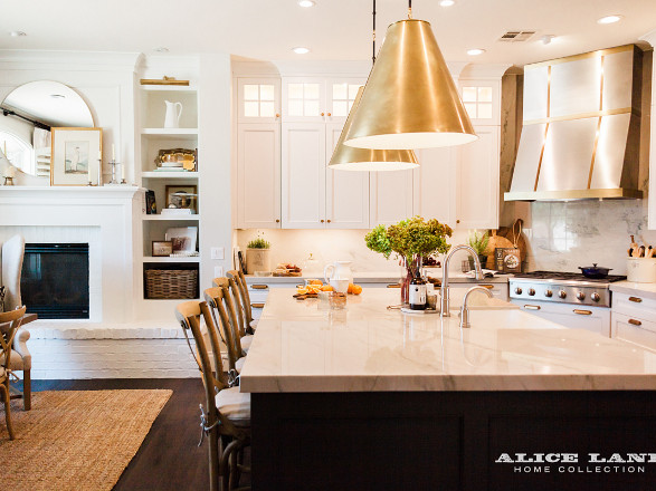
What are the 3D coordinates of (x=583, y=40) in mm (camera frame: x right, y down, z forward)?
(2063, -1654, 4538)

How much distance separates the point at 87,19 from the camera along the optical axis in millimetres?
4065

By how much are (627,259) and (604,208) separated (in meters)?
0.51

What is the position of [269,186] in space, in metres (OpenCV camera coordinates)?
(-0.55, -0.55, 5.25)

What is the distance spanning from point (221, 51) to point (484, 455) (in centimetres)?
421

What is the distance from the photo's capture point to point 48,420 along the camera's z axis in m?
3.71

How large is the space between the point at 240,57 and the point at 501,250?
302cm

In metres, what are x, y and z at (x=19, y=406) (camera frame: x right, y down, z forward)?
(-2.24, 1.17, 3.99)

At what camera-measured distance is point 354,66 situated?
5191 mm

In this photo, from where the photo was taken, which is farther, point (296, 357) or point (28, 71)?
point (28, 71)

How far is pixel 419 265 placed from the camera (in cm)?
299

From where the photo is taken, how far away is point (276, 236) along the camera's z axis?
5.60m

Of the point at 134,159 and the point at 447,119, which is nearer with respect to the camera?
the point at 447,119

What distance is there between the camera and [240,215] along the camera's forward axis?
5.23 m

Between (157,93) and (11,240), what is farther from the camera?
(157,93)

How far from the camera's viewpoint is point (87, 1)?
3.72 meters

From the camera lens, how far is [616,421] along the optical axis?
1695 mm

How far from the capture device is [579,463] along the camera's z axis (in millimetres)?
1692

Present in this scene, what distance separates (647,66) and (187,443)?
468 centimetres

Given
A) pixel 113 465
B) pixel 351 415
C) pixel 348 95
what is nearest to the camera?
pixel 351 415

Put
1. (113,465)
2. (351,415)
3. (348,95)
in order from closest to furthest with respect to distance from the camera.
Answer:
(351,415)
(113,465)
(348,95)

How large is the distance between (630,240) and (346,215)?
250 cm

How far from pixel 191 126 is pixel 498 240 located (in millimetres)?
3208
